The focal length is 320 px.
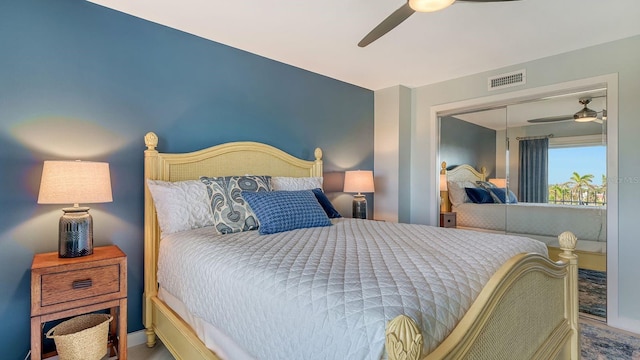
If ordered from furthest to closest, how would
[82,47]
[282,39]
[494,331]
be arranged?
[282,39] > [82,47] > [494,331]

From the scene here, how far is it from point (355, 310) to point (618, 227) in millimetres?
3006

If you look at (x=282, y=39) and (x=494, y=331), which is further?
(x=282, y=39)

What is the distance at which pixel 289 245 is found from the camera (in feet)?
5.54

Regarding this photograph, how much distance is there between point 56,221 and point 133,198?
0.45 meters

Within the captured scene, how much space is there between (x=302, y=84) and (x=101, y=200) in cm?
225

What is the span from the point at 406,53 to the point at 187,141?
7.02 ft

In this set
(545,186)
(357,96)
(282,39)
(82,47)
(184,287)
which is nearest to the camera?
(184,287)

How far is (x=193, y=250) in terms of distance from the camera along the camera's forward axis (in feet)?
5.78

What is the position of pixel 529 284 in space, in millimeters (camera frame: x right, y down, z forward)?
(930, 464, 1415)

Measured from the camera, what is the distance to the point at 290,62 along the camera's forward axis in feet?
10.7

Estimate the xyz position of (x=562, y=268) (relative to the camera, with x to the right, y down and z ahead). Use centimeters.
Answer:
(132, 48, 173)

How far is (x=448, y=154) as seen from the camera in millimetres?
3988

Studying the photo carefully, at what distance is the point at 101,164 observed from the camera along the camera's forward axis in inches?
74.1

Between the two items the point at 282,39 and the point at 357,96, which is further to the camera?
the point at 357,96

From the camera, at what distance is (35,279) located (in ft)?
5.28

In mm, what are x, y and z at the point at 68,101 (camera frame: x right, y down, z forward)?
(-1641, -512, 2080)

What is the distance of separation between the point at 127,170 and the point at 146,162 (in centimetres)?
15

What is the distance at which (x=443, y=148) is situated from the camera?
399cm

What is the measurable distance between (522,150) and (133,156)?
369 cm

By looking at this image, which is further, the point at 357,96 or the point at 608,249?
the point at 357,96

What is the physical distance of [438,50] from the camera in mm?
2957

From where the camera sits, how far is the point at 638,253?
2.61m
